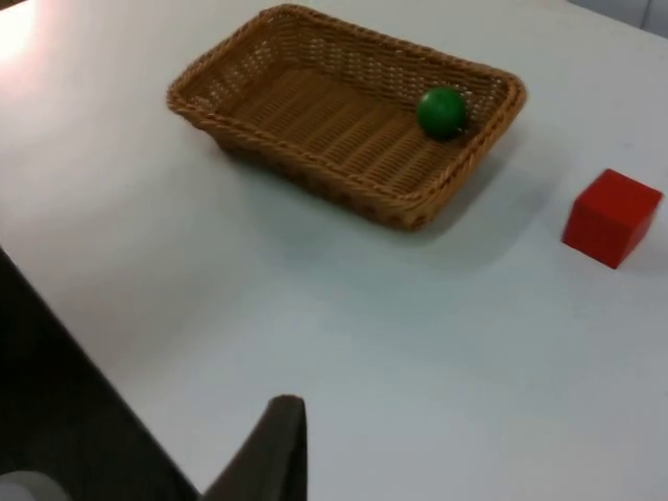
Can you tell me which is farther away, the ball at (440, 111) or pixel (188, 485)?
the ball at (440, 111)

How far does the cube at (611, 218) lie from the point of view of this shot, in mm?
476 millimetres

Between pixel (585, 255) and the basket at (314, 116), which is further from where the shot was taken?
the basket at (314, 116)

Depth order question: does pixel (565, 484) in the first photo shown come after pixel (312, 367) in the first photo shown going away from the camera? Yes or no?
no

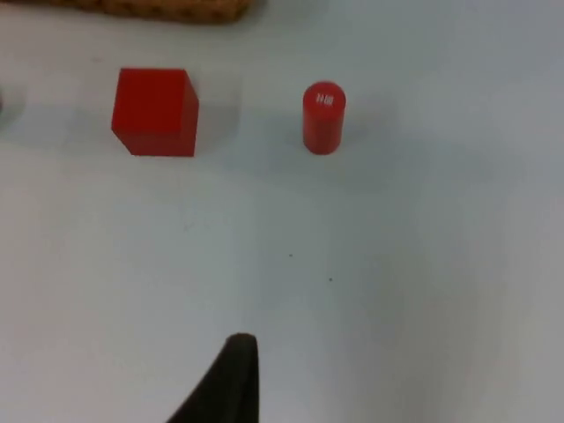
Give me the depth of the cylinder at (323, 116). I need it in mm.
356 millimetres

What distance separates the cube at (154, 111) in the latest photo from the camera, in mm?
378 millimetres

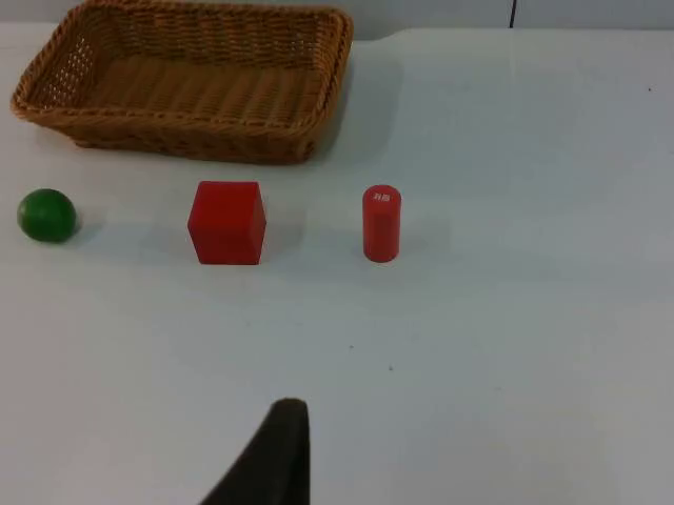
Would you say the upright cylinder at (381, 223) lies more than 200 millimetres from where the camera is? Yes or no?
yes

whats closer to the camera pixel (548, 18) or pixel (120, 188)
pixel (120, 188)

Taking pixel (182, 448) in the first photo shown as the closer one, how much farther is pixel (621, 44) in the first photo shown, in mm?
294 millimetres

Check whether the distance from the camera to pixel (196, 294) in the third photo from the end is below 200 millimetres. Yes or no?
no

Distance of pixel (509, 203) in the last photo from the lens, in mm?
552 millimetres

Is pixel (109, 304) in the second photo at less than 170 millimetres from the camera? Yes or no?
no

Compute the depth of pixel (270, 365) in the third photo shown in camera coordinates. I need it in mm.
458 millimetres

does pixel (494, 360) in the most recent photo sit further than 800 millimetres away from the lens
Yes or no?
no

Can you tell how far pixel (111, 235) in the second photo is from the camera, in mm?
402 millimetres

